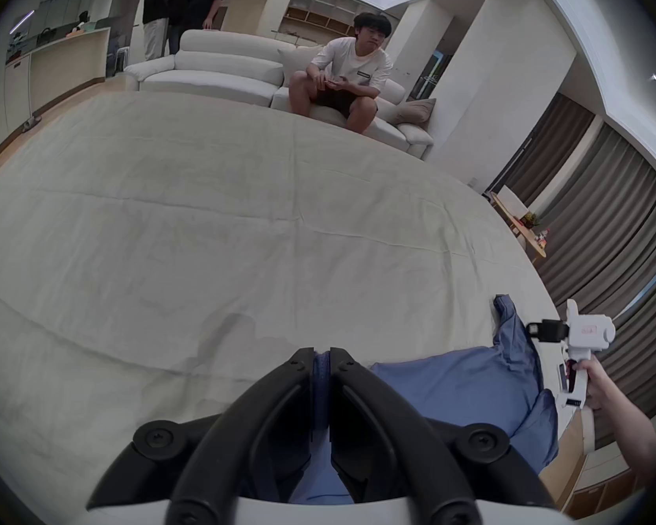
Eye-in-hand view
Estimate how far from the lens the shirt at x=457, y=384 is.
A: 0.129 meters
B: 0.212 meters
Answer: B
distance camera point x=361, y=121
A: 0.305 meters
B: 0.151 meters
C: 0.614 meters
D: 1.237 meters
Answer: D
closest to cam between point x=464, y=166 and point x=440, y=289?
A: point x=440, y=289
B: point x=464, y=166
Answer: A
